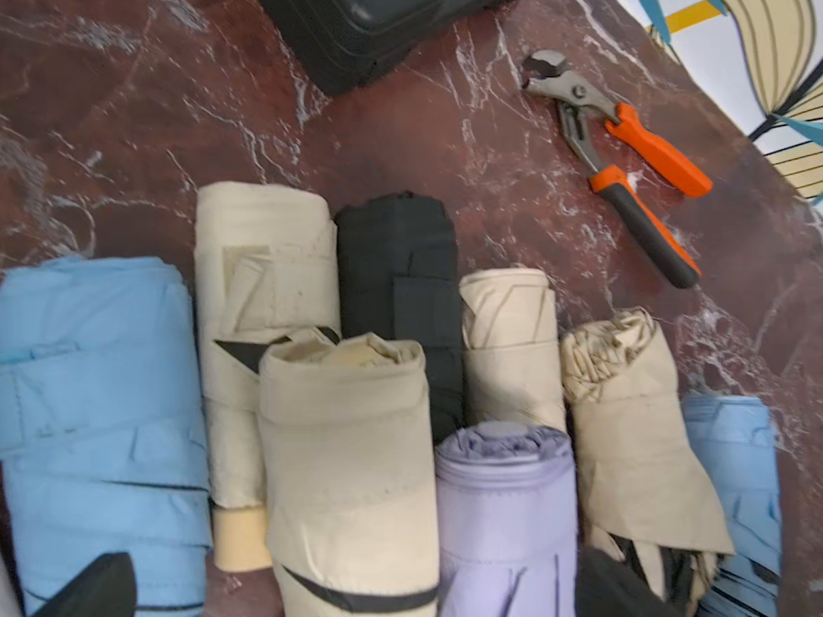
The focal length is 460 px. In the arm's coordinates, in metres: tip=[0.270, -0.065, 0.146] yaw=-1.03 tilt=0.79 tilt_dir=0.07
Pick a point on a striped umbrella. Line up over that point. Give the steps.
Striped umbrella: at (343, 441)
Spot straight below the gripper: (240, 493)
Gap right in the picture ~ 0.021 m
Gap up in the picture ~ 0.023 m
Picture right, in the arm's axes = (cos(yaw), sin(yaw)) = (cos(-1.03), sin(-1.03)) = (0.515, -0.857)
Picture up, in the arm's axes = (-sin(yaw), cos(yaw)) = (0.857, 0.515)
Move = gap right * picture right + gap up * picture up = 0.021 * (0.515, -0.857) + 0.023 * (0.857, 0.515) = (0.031, -0.006) m
New position = tip + move = (0.270, -0.065) + (0.031, -0.006) = (0.301, -0.071) m
Length of the move = sqrt(0.031**2 + (-0.006)**2) = 0.032 m
Lined up before moving (within 0.02 m)? 0.032 >= 0.02, so no
